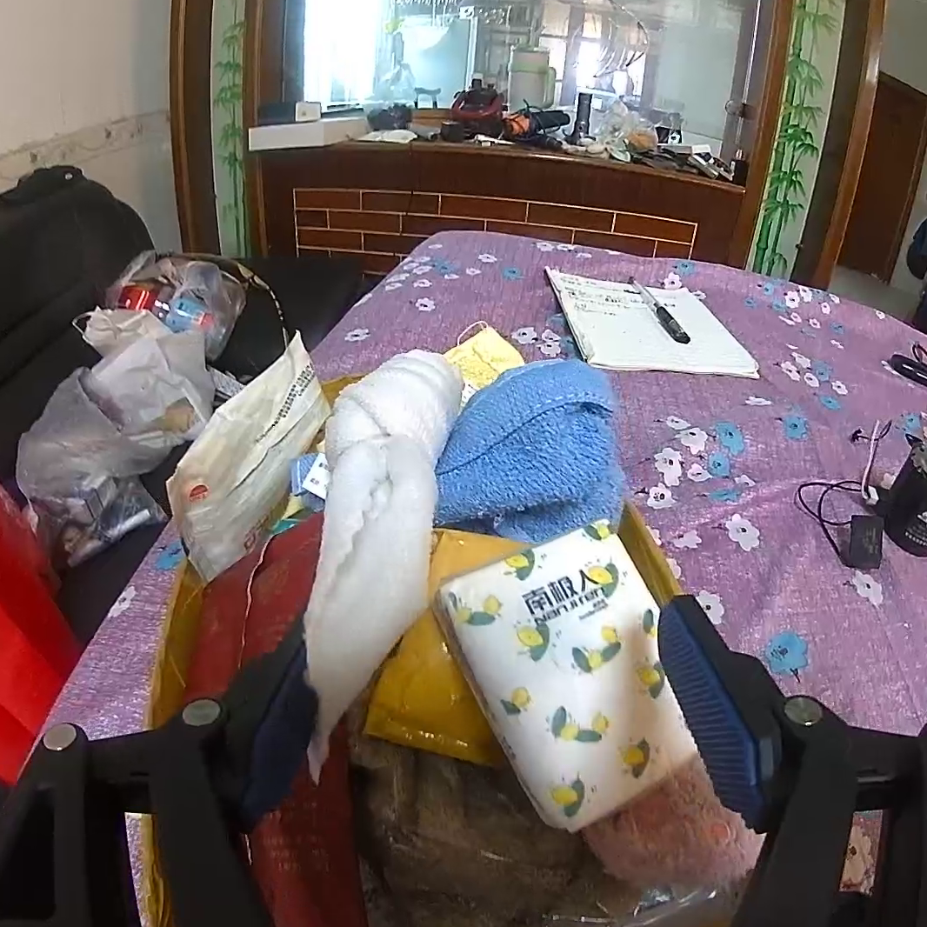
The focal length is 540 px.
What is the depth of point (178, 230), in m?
1.277
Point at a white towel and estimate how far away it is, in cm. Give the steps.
Location: (375, 501)
Opposite edges: (319, 557), (427, 575)
Size in the image = √((427 − 319)² + (575 − 557)²) = 109 px
Real size ≈ 2.5 cm
Depth = focal length × real size / size in the image = 540 × 2.5 / 109 = 12.4 cm
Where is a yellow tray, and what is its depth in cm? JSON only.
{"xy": [657, 562], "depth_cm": 20.7}
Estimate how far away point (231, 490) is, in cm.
20.1
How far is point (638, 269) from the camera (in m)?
0.585
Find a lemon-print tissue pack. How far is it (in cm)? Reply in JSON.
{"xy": [575, 666], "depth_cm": 12.7}
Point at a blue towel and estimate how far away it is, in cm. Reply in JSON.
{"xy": [531, 440], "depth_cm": 17.2}
